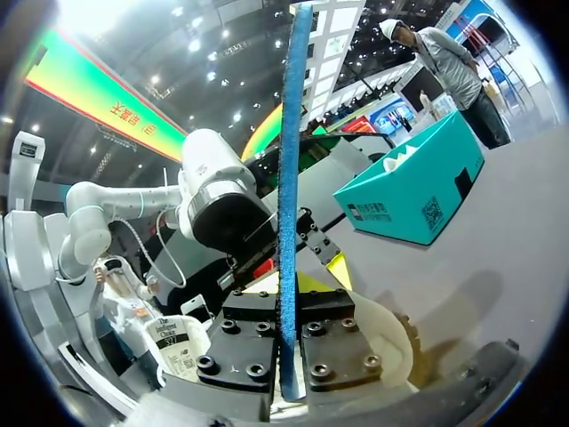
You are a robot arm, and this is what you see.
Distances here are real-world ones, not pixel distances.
* **est. distance pixel (152,147) to pixel (291,165):** 6.35 meters
* **pixel (392,164) camera range:** 0.52 meters
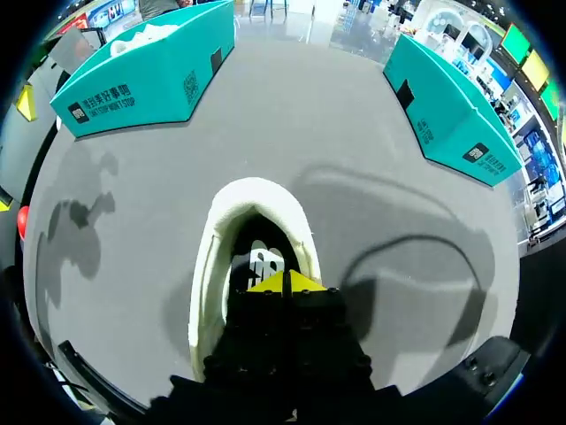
* **est. distance pixel (386,115) to pixel (179,305):** 0.43 meters
* **pixel (179,305) camera range:** 0.15 meters
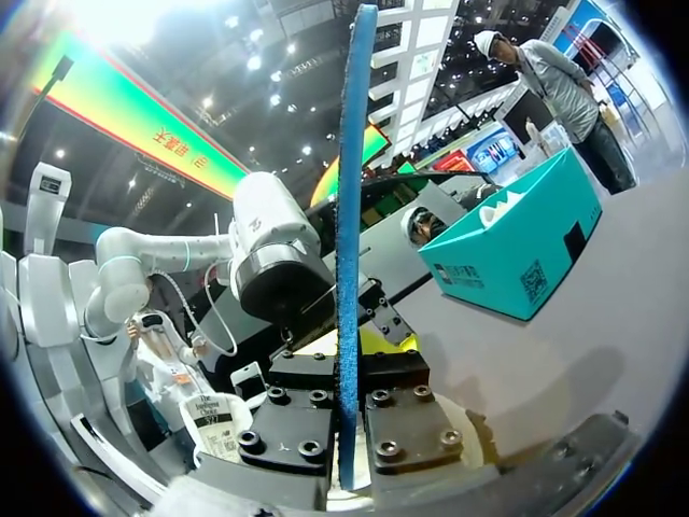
* **est. distance pixel (357,121) to pixel (388,263):** 2.49 meters
* **pixel (388,263) camera range:** 2.50 meters
